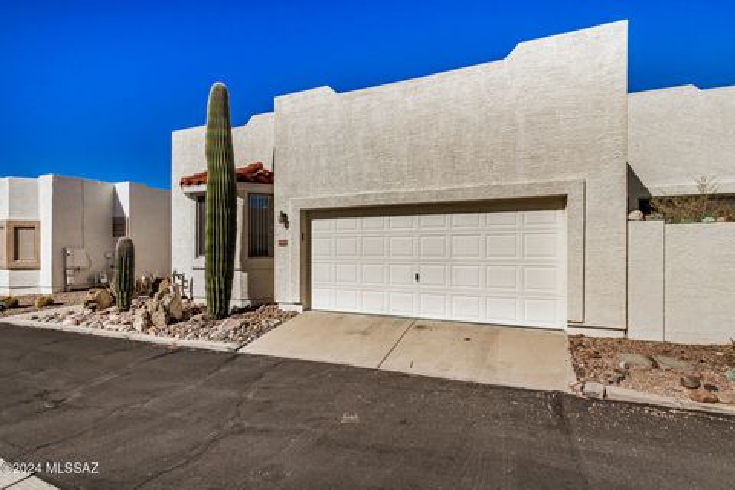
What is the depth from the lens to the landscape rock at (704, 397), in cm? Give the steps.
Edges: (689, 394), (718, 398)
Physical span across the view ≈ 34.7 cm
Span in pixels = √((718 − 689)² + (398 − 394)²) = 29 px
Focal length ≈ 370 px
Depth = focal length × physical span / span in pixels = 370 × 34.7 / 29 = 442.7 cm
